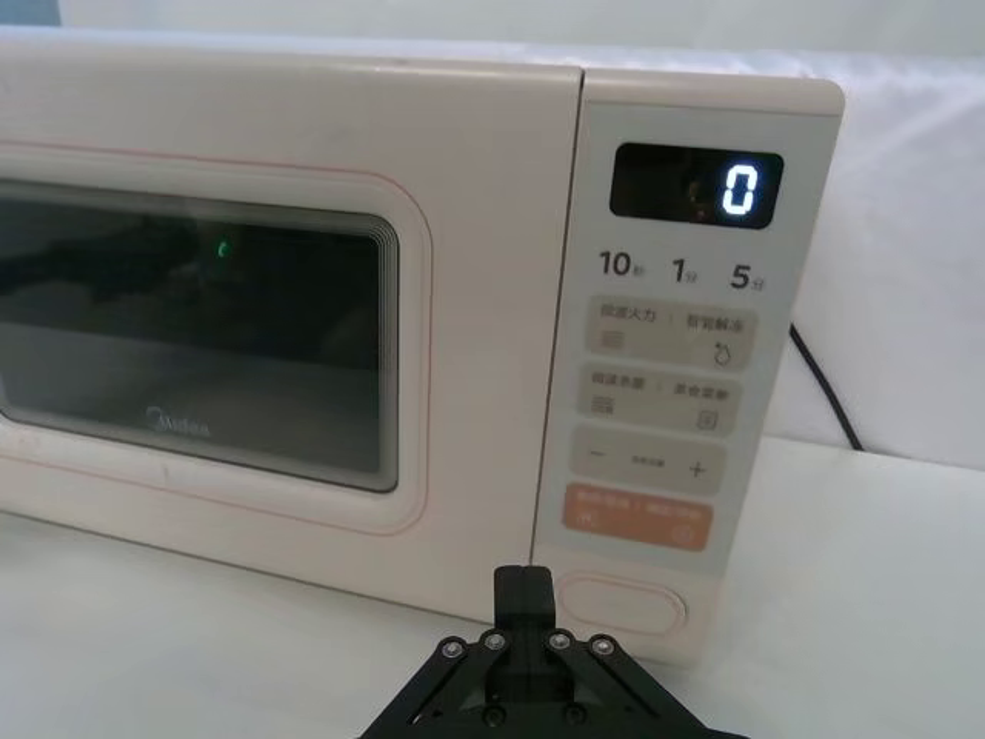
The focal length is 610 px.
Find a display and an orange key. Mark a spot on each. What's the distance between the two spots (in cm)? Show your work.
Display: at (696, 187), depth ≈ 19.8 cm
Orange key: at (639, 514), depth ≈ 24.6 cm
Offset in the image plane ≈ 11.9 cm
Depth offset = 24.6 − 19.8 = 4.8 cm
Distance = √(offset in the image plane² + depth offset²) = √(11.9² + 4.8²) = 12.8 cm
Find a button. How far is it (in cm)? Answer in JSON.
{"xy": [621, 605], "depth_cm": 26.4}
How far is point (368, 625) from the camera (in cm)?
30.1
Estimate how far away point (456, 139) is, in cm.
21.0
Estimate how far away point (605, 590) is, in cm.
26.3
